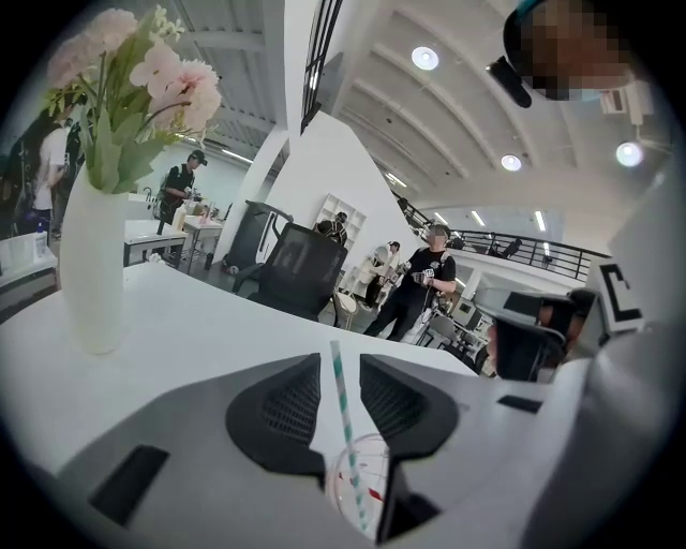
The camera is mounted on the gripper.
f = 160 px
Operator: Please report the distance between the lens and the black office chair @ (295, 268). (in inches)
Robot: Around 40.3in
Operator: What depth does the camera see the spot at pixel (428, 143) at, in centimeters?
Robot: Around 490.4cm
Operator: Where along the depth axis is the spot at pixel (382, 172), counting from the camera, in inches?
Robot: Around 303.3in
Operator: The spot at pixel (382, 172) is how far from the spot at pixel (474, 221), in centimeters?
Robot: Around 563.6cm
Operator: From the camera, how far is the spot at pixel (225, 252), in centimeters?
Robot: Around 236.6cm
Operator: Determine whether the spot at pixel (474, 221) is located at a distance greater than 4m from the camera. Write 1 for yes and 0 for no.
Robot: 1
